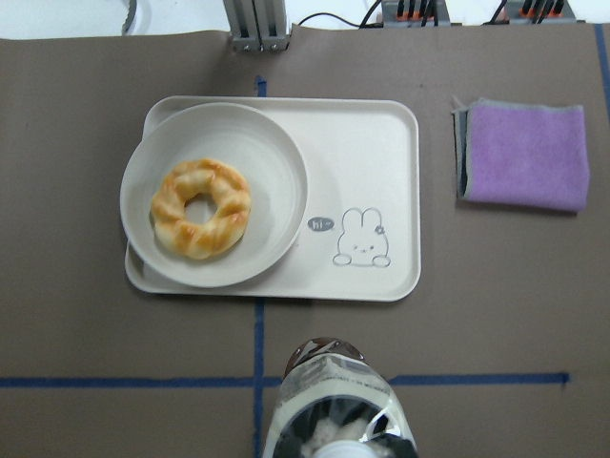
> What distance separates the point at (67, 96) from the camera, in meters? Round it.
0.52 m
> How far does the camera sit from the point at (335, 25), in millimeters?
647 mm
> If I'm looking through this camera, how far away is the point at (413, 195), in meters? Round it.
0.48 m
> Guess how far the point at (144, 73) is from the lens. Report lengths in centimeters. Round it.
53 cm
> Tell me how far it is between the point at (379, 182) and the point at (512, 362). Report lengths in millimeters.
226 mm
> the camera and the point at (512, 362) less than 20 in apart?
yes
